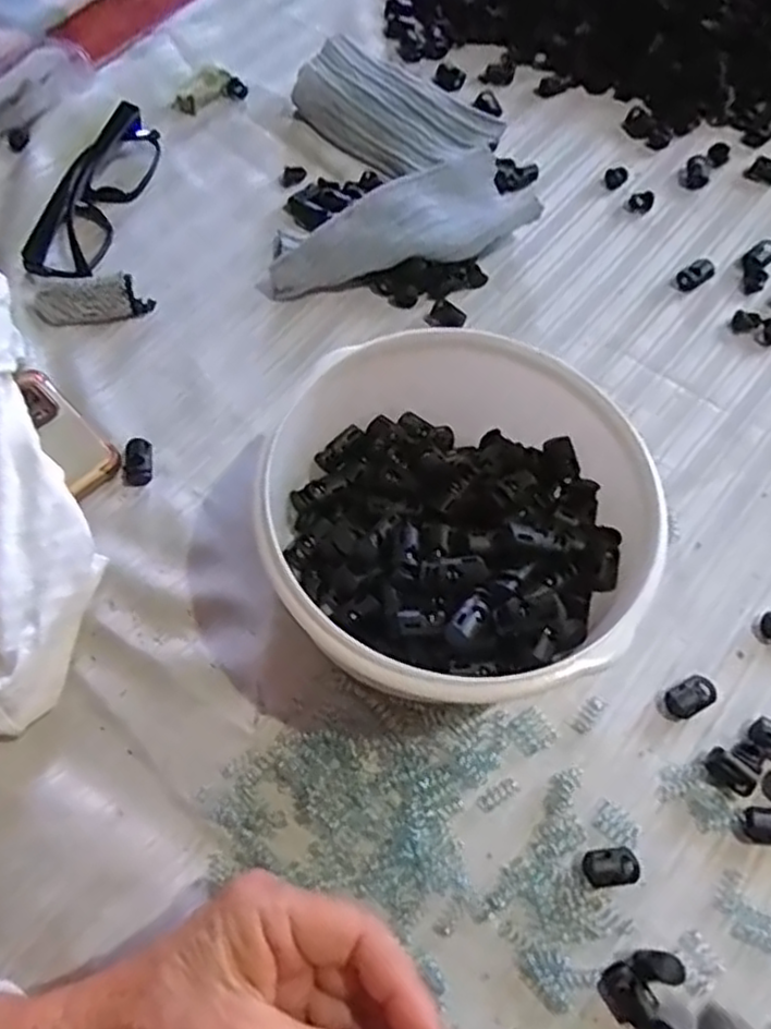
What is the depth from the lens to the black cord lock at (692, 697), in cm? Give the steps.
Edge pixels: (666, 712), (713, 683)
True span parallel to the image plane: about 2.5 cm
Span in pixels = sqrt((713 - 666)^2 + (712 - 683)^2) = 55 px
Focal length: about 750 px
Distance = focal length * true span / span in pixels = 750 * 2.5 / 55 = 34.1 cm
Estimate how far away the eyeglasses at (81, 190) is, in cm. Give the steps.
Edge pixels: (137, 107), (35, 275)
True span parallel to the image plane: about 12.0 cm
Span in pixels = sqrt((137 - 35)^2 + (275 - 107)^2) = 197 px
Distance = focal length * true span / span in pixels = 750 * 12.0 / 197 = 45.7 cm
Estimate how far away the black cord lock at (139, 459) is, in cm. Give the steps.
Edge pixels: (137, 437), (137, 487)
True span parallel to the image plane: about 2.6 cm
Span in pixels = 487 - 437 = 50 px
Distance = focal length * true span / span in pixels = 750 * 2.6 / 50 = 39.0 cm
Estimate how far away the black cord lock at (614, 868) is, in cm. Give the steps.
Edge pixels: (580, 867), (640, 867)
True span parallel to the image plane: about 2.5 cm
Span in pixels = 640 - 580 = 60 px
Distance = focal length * true span / span in pixels = 750 * 2.5 / 60 = 31.2 cm
